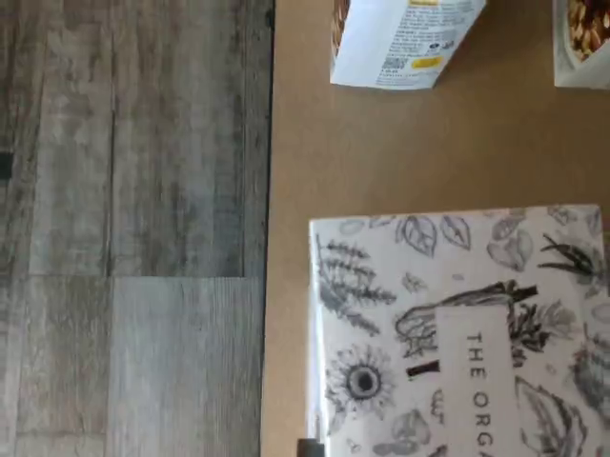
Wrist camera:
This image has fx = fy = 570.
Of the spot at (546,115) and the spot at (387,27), the spot at (546,115) is lower.
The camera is 12 in above the table.
